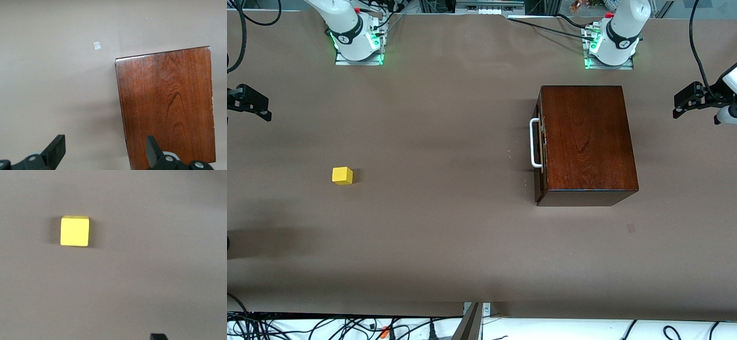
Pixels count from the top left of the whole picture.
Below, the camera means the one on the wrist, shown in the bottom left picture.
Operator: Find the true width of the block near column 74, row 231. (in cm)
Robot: 5
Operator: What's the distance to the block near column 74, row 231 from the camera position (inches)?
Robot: 21
